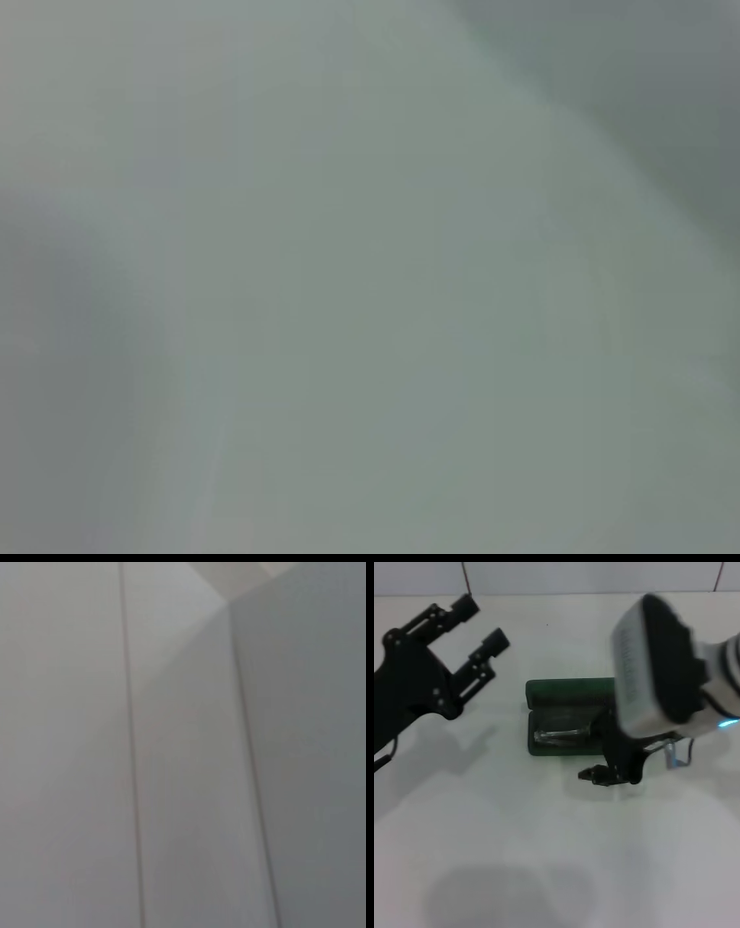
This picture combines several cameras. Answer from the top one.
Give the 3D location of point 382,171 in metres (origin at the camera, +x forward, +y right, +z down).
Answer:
(0.320, 0.003, -0.021)

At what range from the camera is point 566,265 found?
30.2 cm

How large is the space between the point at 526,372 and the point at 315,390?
0.039 meters

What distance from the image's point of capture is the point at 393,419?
0.893 feet

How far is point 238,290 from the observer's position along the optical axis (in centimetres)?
28.6

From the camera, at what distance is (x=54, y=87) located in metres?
0.332

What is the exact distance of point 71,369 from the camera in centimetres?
27.0

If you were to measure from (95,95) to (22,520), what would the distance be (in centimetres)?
11.0

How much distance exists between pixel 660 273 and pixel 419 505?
7.4cm

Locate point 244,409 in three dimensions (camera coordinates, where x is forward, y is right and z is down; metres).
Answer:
(0.269, -0.021, 0.022)

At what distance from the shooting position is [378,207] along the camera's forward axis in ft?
1.020

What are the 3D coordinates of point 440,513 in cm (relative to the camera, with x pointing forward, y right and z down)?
(26.3, 1.2, 4.0)

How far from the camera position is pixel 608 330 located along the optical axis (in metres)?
0.291

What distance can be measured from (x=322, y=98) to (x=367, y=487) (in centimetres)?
10.6

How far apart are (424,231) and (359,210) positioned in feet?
0.045

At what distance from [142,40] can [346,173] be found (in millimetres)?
61

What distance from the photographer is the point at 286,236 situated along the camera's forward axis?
301 millimetres

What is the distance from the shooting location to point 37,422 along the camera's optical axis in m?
0.263
